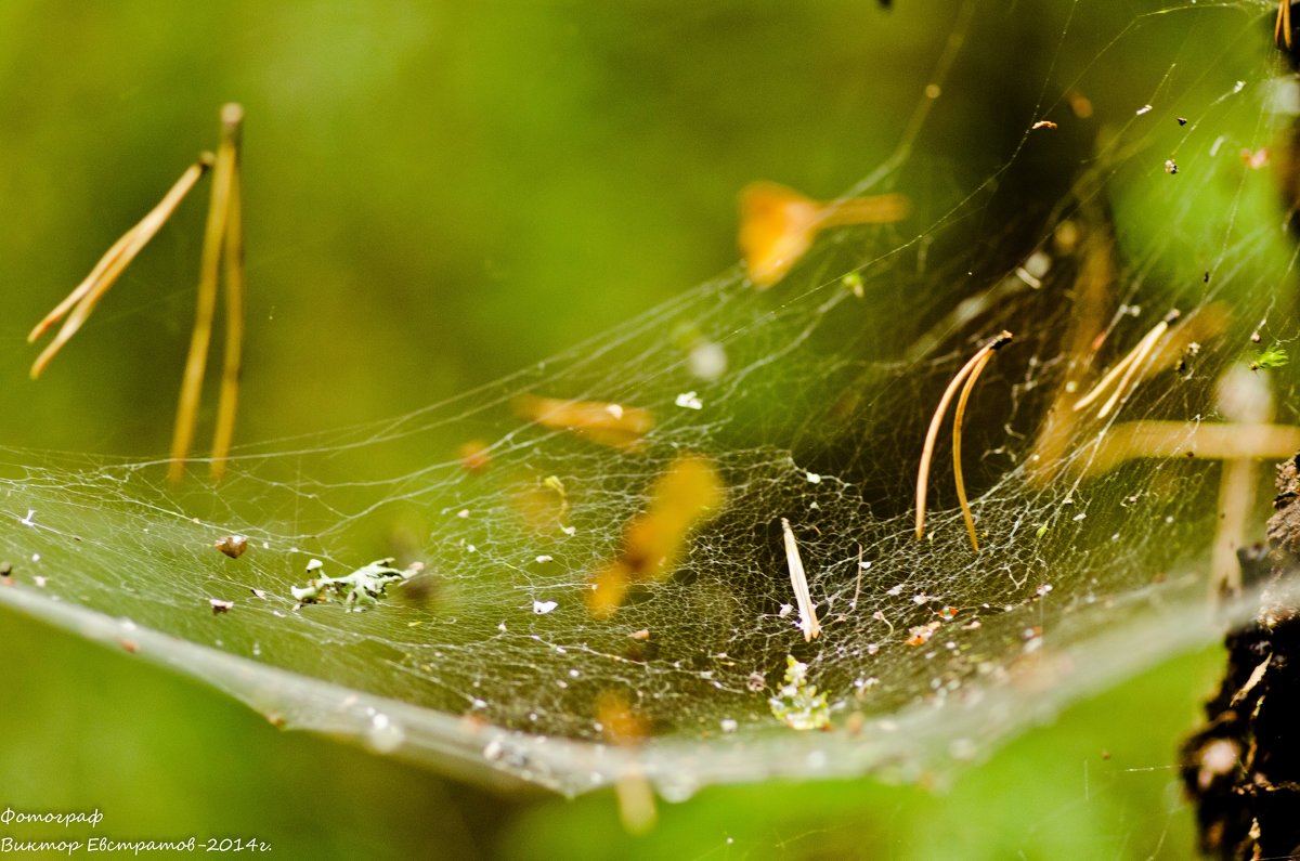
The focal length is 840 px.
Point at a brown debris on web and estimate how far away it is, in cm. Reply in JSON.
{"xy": [958, 416], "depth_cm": 9.6}
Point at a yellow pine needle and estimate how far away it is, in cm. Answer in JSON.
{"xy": [207, 289], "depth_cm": 11.8}
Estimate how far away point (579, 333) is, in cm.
12.1
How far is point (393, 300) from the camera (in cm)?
12.0
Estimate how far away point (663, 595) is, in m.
0.104
